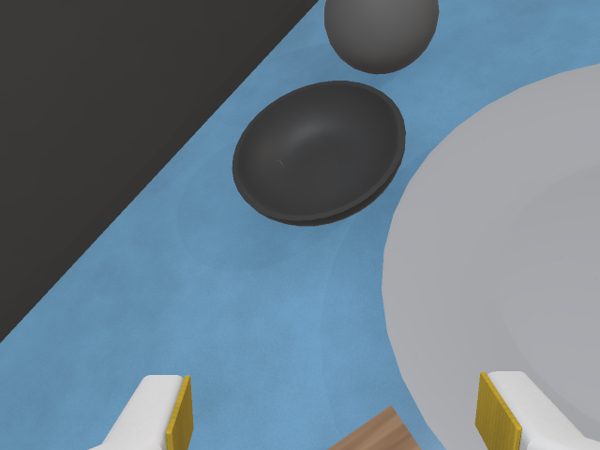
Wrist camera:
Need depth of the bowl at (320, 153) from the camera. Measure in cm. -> That's 30.8 cm.
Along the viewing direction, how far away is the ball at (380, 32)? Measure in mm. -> Approximately 286 mm.
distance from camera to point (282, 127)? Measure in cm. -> The depth is 31.6 cm.
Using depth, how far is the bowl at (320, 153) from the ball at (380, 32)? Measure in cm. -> That's roughly 7.3 cm.
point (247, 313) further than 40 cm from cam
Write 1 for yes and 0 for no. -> 0
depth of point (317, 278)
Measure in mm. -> The camera is 269 mm from point (317, 278).
